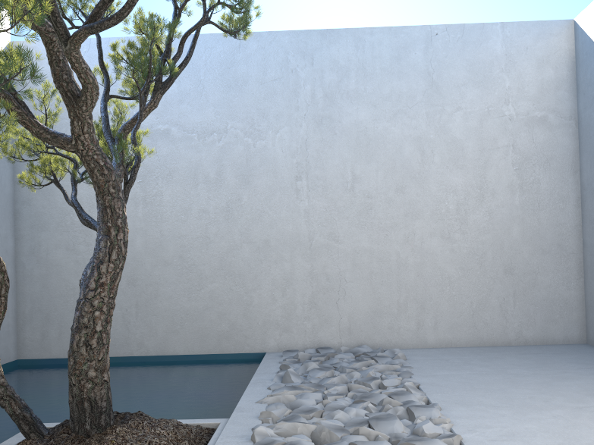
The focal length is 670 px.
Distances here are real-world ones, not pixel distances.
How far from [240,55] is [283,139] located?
2.65 feet

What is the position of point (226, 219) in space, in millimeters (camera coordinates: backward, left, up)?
(-5753, 604, 25)

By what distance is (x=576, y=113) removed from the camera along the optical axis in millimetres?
5699

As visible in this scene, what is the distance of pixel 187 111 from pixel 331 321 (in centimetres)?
219

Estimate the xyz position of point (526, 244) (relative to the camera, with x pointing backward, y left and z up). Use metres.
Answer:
(-5.66, -1.94, -0.19)

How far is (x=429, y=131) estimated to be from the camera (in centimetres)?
573

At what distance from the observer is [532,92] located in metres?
5.72

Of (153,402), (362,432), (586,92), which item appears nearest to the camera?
(362,432)

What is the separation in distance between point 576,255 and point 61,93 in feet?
14.7

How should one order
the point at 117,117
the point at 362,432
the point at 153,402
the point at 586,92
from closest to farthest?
the point at 362,432 < the point at 117,117 < the point at 153,402 < the point at 586,92

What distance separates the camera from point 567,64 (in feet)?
18.8

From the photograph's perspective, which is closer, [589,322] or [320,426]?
[320,426]

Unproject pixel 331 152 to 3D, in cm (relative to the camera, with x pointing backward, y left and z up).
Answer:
(-575, -30, 59)

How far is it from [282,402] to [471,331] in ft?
8.19

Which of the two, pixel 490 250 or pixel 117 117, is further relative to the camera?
pixel 490 250

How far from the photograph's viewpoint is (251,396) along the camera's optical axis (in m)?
3.88

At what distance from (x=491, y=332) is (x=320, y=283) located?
1505 mm

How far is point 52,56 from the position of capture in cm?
272

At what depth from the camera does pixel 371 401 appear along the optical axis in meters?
3.58

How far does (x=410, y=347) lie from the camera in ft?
18.5

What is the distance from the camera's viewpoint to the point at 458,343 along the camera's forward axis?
18.5 ft

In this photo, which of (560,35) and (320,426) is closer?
(320,426)

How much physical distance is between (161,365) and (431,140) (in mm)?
2938
